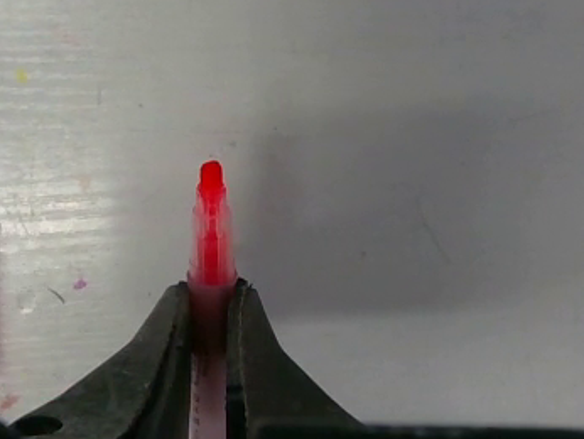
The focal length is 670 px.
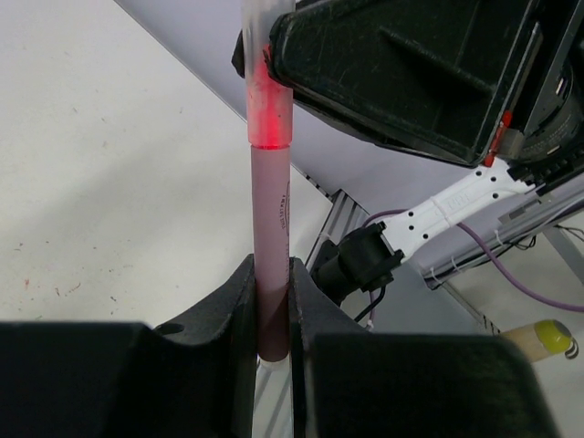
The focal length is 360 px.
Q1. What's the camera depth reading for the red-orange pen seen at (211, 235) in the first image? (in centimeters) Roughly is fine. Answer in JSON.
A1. {"result_cm": 14}

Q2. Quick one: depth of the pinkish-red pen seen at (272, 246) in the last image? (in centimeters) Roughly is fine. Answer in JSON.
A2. {"result_cm": 11}

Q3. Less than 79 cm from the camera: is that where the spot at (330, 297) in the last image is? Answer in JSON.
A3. {"result": true}

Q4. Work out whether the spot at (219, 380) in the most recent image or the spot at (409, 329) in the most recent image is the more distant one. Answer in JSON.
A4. {"result": "spot at (409, 329) in the most recent image"}

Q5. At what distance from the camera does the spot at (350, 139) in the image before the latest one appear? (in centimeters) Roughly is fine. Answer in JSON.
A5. {"result_cm": 16}

